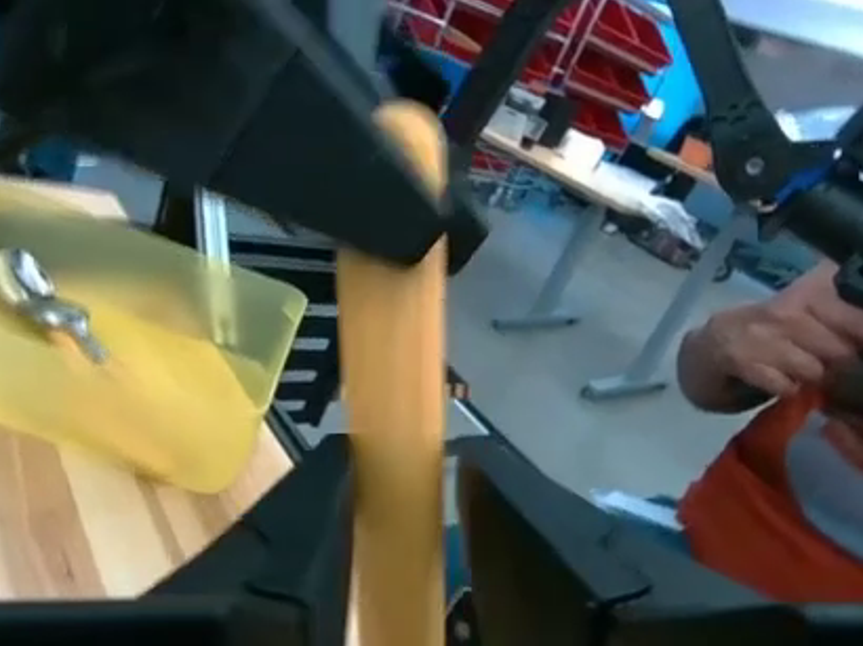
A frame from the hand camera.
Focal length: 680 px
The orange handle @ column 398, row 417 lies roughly 0.7 in from the fingertips.
